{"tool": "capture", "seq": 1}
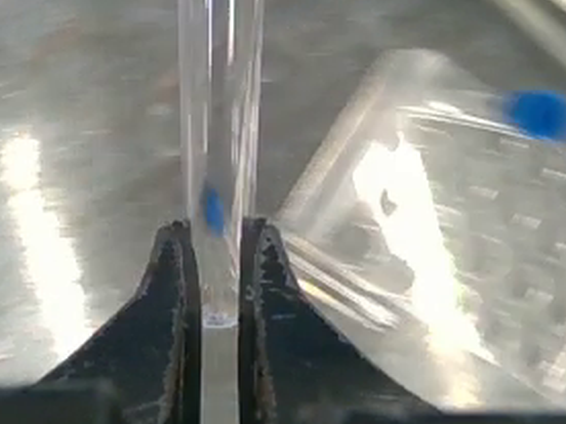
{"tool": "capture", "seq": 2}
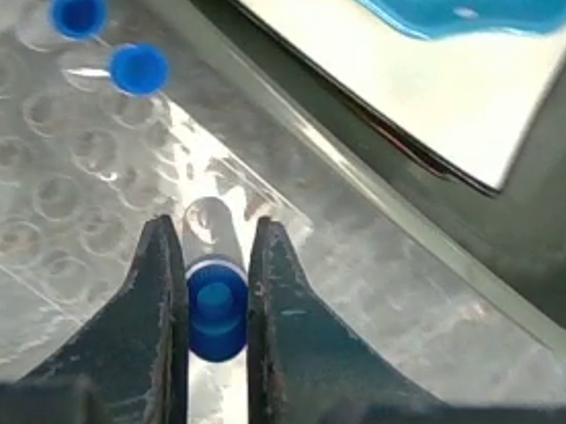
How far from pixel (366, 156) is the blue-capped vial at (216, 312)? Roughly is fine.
0.18 metres

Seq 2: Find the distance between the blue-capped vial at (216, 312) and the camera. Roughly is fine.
0.13 metres

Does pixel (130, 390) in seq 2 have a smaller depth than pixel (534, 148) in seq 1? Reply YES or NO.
YES

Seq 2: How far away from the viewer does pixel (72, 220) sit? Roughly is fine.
0.28 metres

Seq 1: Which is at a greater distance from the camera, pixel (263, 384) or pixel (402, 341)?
pixel (402, 341)

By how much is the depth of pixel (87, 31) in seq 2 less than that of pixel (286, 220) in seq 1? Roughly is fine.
0.10 metres

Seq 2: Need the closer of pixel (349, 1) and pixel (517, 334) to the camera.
pixel (349, 1)

